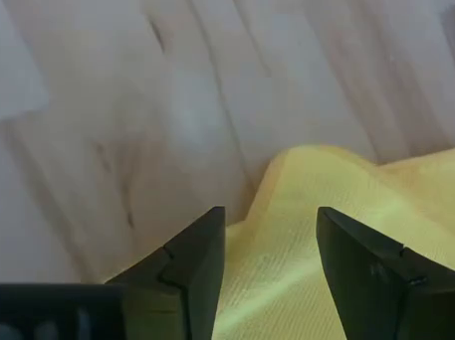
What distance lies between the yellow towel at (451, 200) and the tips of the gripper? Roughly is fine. Around 4 in to the yellow towel.
